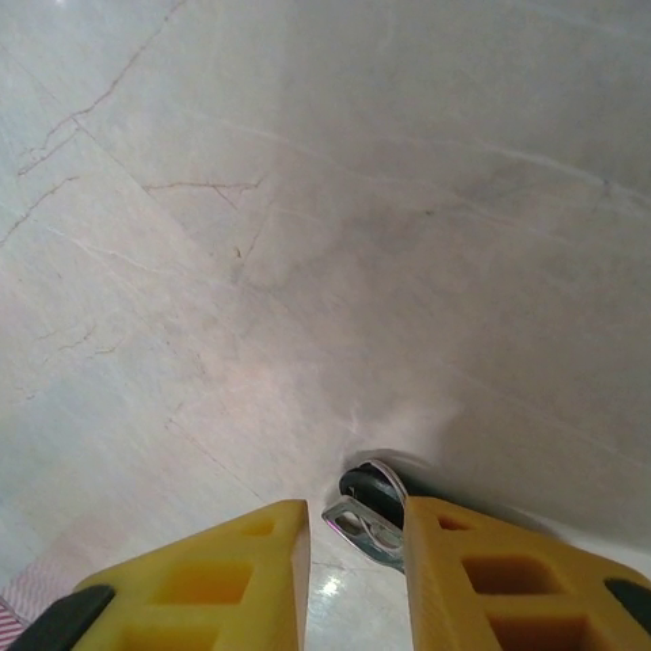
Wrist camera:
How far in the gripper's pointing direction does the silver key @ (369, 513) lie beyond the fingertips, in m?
Looks like 0.011 metres.

